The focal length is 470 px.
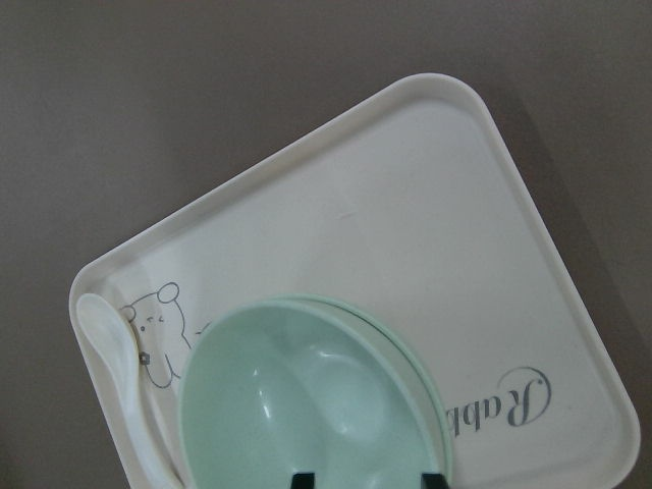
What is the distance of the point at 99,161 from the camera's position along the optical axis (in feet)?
1.088

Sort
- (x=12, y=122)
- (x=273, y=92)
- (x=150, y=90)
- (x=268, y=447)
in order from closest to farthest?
(x=268, y=447) < (x=273, y=92) < (x=150, y=90) < (x=12, y=122)

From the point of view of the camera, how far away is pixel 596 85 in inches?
8.66

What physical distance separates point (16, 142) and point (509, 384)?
1.259ft

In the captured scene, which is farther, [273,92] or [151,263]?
[151,263]

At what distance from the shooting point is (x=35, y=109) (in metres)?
0.353

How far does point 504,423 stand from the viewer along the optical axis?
0.237m

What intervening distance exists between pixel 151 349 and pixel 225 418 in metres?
0.096

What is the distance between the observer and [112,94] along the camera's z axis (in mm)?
325

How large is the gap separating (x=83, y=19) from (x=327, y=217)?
0.767 ft

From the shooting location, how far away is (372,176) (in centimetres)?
25.8

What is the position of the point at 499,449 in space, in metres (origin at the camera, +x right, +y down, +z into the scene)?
(0.088, 0.105, 0.239)

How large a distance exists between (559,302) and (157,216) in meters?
0.247

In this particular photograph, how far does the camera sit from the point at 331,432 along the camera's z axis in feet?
0.844

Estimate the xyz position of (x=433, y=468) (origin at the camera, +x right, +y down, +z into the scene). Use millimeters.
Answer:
(51, 109, 228)

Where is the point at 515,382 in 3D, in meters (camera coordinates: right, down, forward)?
(0.094, 0.070, 0.235)

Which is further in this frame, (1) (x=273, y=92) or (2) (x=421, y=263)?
(1) (x=273, y=92)

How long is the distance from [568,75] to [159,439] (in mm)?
325

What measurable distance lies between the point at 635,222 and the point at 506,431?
118 mm

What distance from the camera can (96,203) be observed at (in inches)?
13.16

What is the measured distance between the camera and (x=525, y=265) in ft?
0.759

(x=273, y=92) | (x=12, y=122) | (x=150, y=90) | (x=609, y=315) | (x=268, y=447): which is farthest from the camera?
(x=12, y=122)

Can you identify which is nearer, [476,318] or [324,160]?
[476,318]
